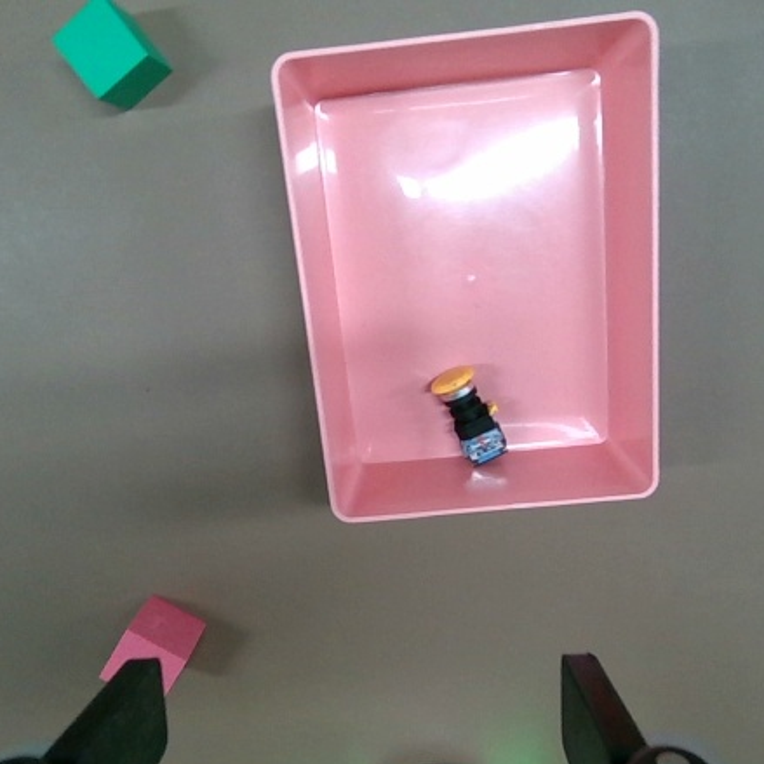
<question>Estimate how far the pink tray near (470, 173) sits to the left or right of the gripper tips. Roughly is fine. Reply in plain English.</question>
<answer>Just about 0.06 m right.</answer>
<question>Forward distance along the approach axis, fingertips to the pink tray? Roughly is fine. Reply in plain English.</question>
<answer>I'd say 0.39 m.</answer>
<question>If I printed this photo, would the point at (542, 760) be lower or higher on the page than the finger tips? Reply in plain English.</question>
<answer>The point at (542, 760) is lower in the photo.</answer>
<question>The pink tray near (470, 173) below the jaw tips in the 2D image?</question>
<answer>No.</answer>
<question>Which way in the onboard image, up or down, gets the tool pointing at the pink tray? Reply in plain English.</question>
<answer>Head up to aim at the pink tray.</answer>
